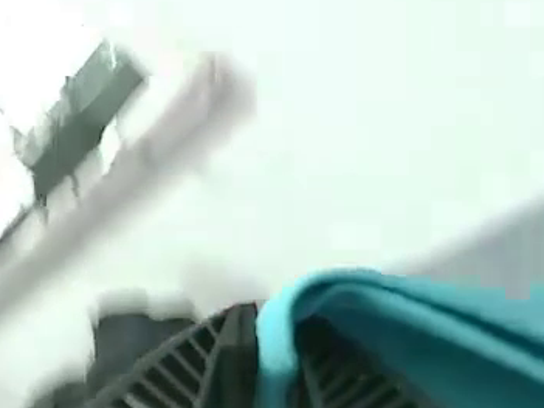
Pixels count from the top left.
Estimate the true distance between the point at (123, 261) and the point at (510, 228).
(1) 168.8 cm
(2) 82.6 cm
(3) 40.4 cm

(3)

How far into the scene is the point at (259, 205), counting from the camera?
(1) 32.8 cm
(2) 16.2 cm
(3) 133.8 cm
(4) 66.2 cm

(4)

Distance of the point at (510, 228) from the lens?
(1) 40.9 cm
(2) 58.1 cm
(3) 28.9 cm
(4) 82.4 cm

(2)

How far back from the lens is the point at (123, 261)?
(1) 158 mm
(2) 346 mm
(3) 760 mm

(3)

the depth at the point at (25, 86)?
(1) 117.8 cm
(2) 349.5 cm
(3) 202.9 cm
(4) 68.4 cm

(4)

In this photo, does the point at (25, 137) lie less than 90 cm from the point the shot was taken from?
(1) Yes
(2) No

(1)

